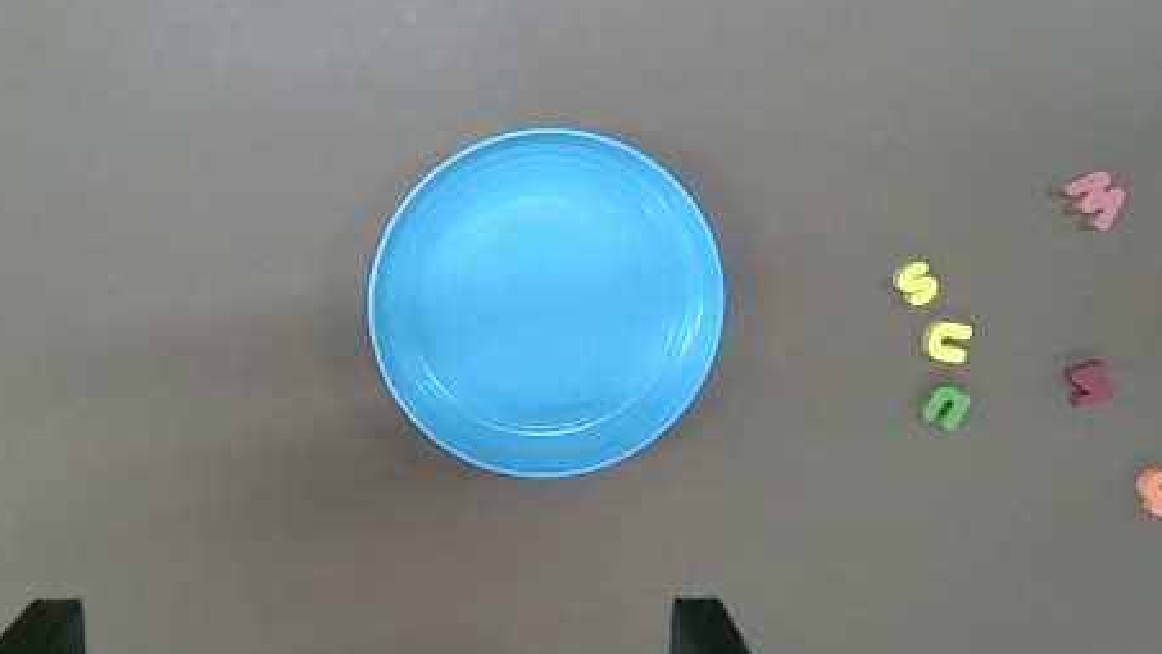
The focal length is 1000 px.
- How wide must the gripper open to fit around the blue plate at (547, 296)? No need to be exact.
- 195 mm
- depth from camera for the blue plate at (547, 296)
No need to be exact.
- 568 mm
